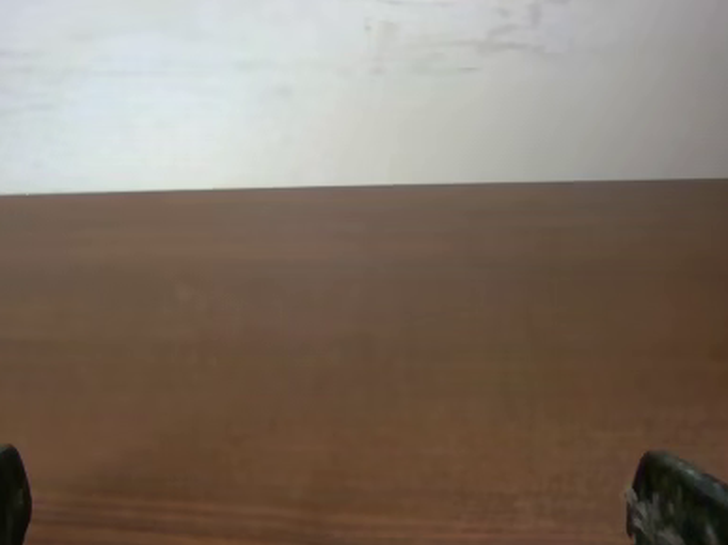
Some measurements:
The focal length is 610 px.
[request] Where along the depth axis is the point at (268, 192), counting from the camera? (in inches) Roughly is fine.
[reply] 24 inches
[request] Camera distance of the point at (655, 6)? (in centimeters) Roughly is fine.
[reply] 54 centimeters
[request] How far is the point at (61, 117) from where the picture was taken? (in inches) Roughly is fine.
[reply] 23 inches
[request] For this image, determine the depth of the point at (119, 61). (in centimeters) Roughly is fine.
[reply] 56 centimeters
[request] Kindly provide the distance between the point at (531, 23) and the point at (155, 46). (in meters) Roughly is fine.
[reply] 0.34 meters
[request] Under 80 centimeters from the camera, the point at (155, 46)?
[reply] Yep
